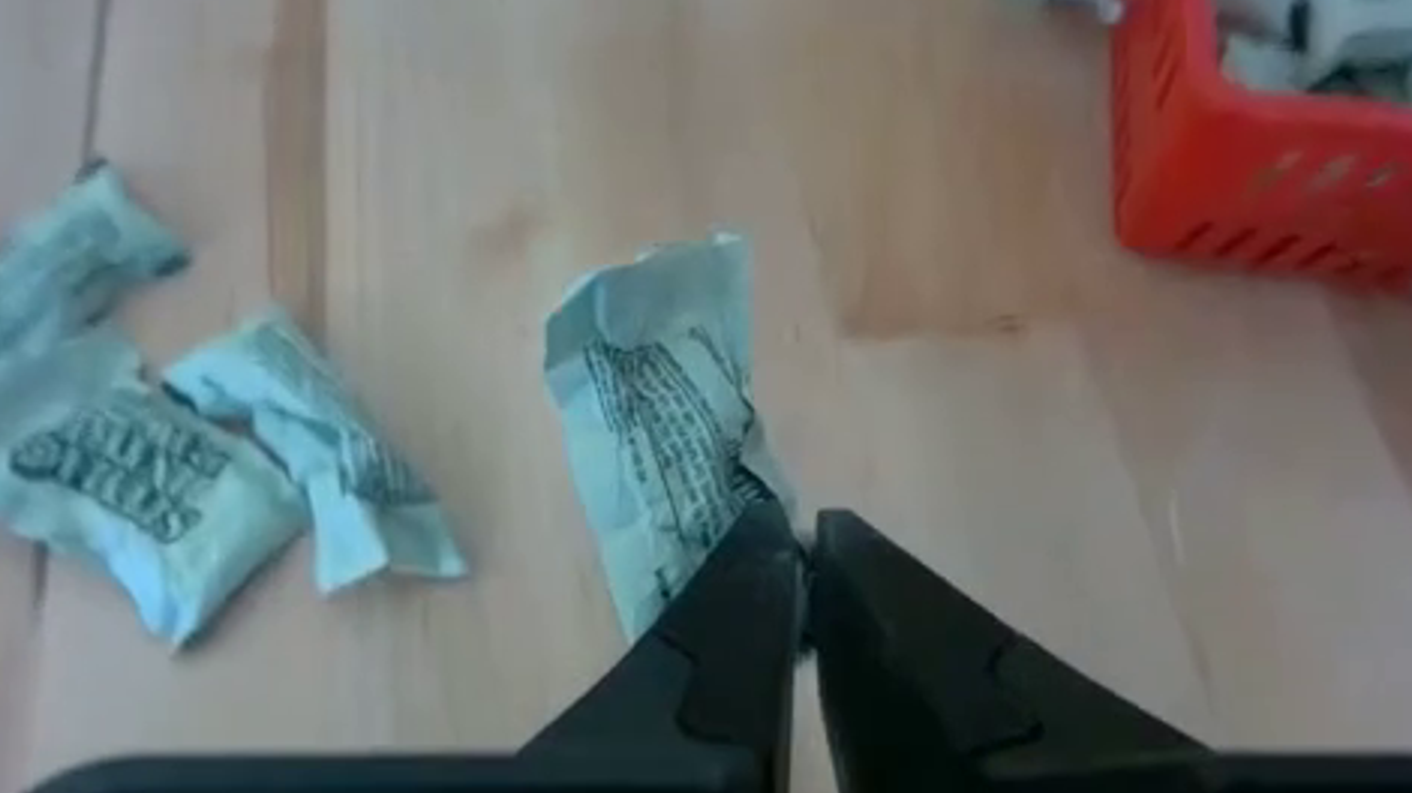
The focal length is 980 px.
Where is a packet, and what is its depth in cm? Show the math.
Position in the image: (256, 376)
Endpoints: (223, 338), (401, 573)
Span in pixels = √((401 - 223)² + (573 - 338)²) = 295 px
Physical span ≈ 4.8 cm
Depth = focal length × physical span / span in pixels = 980 × 4.8 / 295 = 15.9 cm
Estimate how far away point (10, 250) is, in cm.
16.3
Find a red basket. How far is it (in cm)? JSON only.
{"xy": [1344, 190], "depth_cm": 14.2}
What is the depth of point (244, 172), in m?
0.18
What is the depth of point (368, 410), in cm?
16.3
